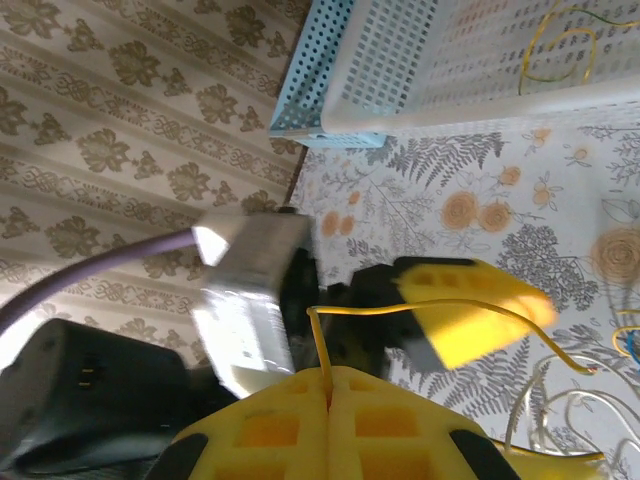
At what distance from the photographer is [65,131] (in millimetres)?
561

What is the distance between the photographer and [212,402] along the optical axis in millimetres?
186

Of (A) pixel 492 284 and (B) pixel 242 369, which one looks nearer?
(B) pixel 242 369

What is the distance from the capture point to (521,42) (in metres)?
0.373

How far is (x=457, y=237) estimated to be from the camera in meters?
0.378

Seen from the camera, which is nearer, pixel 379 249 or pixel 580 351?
pixel 580 351

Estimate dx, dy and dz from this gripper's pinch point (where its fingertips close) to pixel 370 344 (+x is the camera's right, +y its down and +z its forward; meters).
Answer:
(0.021, 0.012, 0.086)

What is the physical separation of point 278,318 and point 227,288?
1.8 cm

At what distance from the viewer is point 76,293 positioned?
606 mm

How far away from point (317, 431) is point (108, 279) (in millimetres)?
660

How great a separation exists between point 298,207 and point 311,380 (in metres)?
0.574

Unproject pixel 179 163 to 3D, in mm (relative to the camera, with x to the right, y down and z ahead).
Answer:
(-239, -127, 649)

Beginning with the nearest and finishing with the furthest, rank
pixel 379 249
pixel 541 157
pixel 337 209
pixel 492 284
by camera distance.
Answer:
1. pixel 492 284
2. pixel 541 157
3. pixel 379 249
4. pixel 337 209

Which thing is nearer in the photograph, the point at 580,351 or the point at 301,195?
the point at 580,351

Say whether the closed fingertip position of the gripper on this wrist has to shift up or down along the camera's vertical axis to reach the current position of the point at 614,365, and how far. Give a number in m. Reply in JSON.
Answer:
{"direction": "down", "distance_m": 0.046}

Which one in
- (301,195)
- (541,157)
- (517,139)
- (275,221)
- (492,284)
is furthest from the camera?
(301,195)

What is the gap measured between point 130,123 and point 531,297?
0.620 metres

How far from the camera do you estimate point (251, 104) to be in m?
0.691

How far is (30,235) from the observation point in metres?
0.563

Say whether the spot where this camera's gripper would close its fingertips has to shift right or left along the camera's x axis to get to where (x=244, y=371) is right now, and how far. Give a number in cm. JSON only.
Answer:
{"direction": "left", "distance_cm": 3.1}

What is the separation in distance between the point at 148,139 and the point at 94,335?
0.533m

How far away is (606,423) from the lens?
0.806 feet

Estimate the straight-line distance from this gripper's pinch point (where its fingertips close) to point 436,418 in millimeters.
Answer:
33

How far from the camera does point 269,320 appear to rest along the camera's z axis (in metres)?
0.123

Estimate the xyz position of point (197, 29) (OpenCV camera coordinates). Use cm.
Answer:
(-20.2, -33.9, 62.3)

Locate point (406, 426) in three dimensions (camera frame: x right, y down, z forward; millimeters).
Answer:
(15, 34, 70)

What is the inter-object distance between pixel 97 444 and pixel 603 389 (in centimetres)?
29.0
